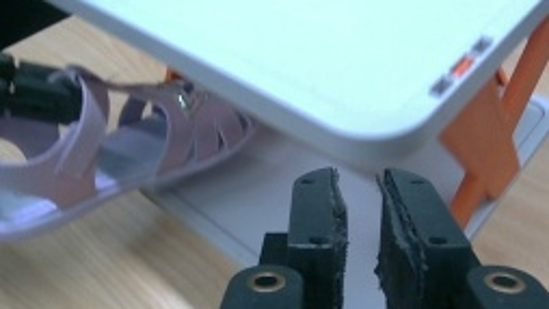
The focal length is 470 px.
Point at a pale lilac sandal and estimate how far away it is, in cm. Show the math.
Location: (85, 165)
Edges: (72, 70), (120, 193)
Size in pixels = √((120 − 72)² + (193 − 70)²) = 132 px
True size ≈ 7.5 cm
Depth = focal length × true size / size in pixels = 470 × 7.5 / 132 = 26.7 cm
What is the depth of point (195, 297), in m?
0.29
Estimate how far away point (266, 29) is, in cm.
18.1
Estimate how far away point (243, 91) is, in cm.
15.8
